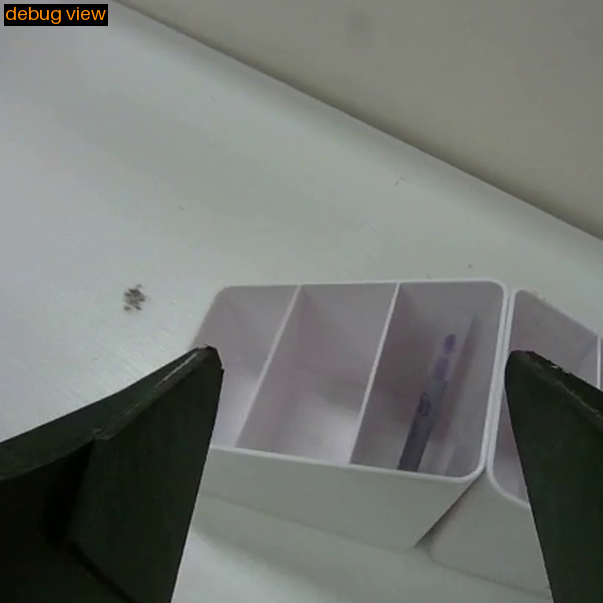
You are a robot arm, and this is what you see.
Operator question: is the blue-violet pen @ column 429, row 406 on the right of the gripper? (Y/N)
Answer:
Y
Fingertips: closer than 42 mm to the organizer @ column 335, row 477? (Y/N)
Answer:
N
